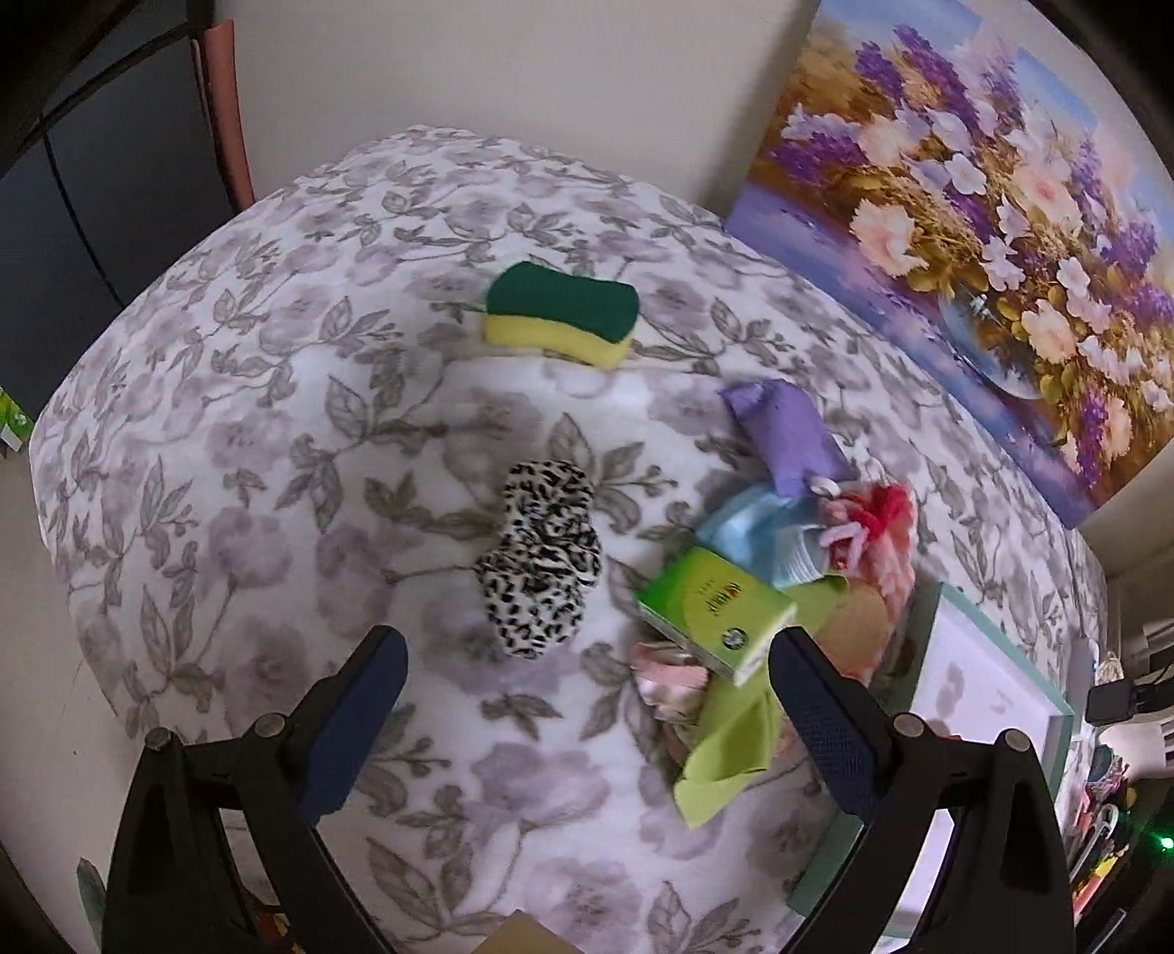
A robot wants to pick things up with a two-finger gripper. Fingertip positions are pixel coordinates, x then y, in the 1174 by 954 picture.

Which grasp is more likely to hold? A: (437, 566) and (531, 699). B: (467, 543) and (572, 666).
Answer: B

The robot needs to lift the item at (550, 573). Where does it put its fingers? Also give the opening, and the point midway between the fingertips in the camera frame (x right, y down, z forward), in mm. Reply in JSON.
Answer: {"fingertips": [[480, 528], [619, 573]], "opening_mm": 72, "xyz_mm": [-17, 23, 219]}

